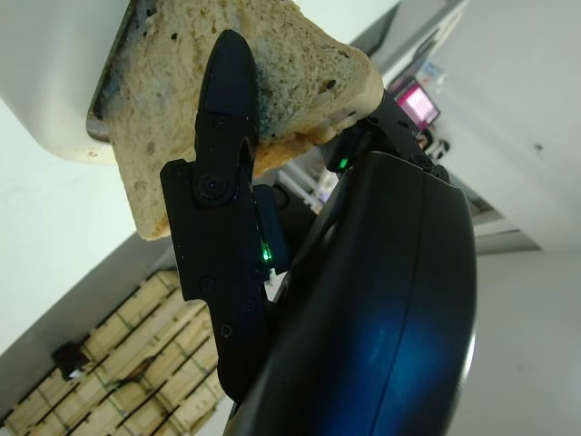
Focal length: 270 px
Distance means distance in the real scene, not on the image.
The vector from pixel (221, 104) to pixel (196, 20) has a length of 0.051m.
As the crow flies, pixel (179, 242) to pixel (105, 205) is 0.460m.
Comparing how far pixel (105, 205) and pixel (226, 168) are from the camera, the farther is pixel (105, 205).
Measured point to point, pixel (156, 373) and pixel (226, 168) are 3.714m apart.
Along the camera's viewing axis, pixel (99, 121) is 0.136m out.
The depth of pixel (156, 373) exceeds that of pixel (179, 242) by 2.951m.
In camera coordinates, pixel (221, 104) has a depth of 0.082m.
